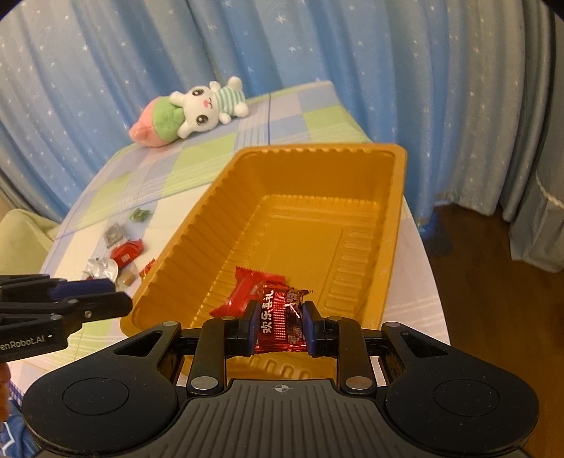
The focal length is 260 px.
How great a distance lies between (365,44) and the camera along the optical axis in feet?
2.058

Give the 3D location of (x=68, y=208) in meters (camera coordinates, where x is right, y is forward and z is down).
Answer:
(-1.155, 1.094, -0.196)

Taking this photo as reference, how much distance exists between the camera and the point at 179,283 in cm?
25.9

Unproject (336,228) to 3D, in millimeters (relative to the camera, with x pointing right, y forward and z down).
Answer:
(62, 293, -17)

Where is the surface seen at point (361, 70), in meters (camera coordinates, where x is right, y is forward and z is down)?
(0.266, 0.702, -0.568)

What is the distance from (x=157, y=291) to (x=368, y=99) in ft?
2.882

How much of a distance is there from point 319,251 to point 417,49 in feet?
2.389

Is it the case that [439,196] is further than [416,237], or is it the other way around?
[439,196]

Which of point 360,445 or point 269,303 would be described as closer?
point 360,445

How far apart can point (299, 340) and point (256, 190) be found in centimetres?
25.6

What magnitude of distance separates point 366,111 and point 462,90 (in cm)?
42.2

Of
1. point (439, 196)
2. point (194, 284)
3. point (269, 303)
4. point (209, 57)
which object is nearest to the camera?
point (269, 303)

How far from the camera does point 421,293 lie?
214mm

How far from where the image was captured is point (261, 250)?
30.4 cm

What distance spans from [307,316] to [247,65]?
0.853m

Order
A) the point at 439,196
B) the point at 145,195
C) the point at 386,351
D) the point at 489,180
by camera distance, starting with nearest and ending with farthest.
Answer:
the point at 386,351, the point at 145,195, the point at 489,180, the point at 439,196

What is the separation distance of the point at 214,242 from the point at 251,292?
0.095 metres

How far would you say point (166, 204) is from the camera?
1.444 ft

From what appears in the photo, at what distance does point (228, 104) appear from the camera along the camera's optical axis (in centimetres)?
57.8

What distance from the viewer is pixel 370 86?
74.5 cm

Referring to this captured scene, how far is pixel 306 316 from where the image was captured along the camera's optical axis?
0.117 m

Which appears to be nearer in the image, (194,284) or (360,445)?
(360,445)

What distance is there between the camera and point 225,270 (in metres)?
0.301
